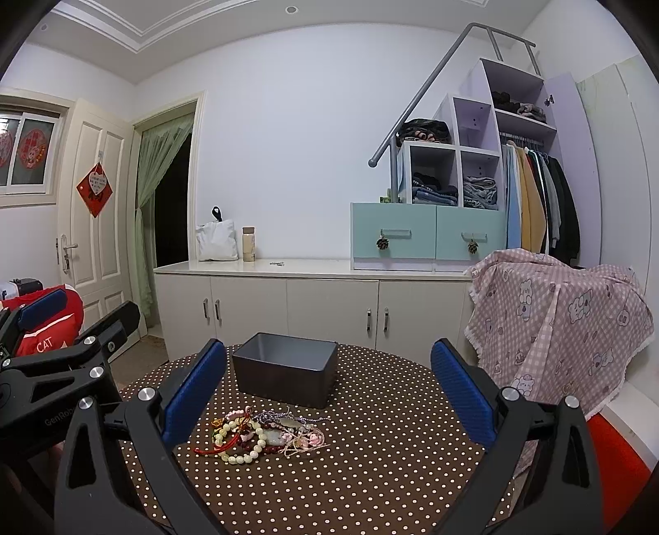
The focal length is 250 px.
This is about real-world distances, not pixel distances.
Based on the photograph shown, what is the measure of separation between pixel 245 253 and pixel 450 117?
1275 mm

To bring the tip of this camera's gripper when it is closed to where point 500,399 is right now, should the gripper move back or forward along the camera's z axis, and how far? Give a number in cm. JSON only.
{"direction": "back", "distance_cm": 6.8}

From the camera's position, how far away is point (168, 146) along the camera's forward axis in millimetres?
1638

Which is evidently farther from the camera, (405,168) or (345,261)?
(345,261)

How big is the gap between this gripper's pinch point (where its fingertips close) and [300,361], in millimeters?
221

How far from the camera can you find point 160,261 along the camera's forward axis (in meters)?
2.118

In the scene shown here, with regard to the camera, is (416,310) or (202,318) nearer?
(416,310)

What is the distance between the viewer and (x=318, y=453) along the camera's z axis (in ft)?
0.762

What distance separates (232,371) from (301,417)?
0.555 feet

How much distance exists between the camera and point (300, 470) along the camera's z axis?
8.06 inches

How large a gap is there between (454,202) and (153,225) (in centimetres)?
253.6

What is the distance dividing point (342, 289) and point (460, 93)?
1.443 metres

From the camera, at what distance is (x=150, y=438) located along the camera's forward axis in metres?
0.044

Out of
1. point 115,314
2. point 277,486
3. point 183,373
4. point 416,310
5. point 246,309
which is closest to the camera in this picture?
point 183,373

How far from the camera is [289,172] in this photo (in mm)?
1400

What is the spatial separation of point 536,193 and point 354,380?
112.0 centimetres

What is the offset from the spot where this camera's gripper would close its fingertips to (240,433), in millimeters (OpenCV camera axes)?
(-106, 159, 115)

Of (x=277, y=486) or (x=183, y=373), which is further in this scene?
(x=277, y=486)

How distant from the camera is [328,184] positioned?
1.382 m

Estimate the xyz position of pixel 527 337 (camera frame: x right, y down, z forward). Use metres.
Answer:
(0.594, 0.205, 0.572)

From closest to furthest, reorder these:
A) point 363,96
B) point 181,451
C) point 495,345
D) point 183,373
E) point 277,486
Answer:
point 183,373
point 277,486
point 181,451
point 495,345
point 363,96

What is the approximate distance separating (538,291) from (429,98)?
129.9 centimetres

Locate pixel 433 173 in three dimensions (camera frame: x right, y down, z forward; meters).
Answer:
(0.578, -0.523, 1.256)

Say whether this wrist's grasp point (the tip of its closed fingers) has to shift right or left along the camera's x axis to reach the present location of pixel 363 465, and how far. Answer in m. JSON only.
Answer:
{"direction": "right", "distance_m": 0.036}

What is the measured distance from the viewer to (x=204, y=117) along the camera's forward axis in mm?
1425

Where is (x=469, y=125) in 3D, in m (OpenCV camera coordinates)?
(0.756, -0.770, 1.066)

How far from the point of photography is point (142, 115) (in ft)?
4.897
